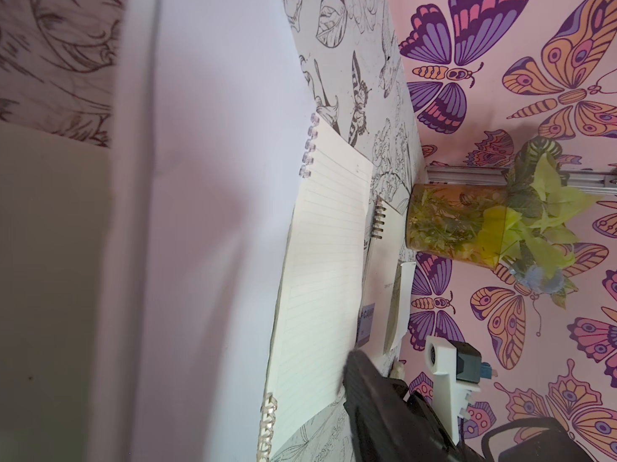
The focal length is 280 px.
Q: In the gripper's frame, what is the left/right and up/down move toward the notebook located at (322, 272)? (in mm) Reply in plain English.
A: To center the notebook located at (322, 272) on the tool axis, the gripper moves 37 millimeters right and 82 millimeters down.
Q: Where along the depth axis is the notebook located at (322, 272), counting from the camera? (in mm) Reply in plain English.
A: The notebook located at (322, 272) sits about 262 millimeters away.
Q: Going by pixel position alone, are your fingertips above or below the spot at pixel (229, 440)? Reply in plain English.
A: The fingertips appear above the spot at pixel (229, 440) in the image.
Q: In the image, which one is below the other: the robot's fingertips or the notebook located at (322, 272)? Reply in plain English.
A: In the image, the robot's fingertips are below the notebook located at (322, 272).
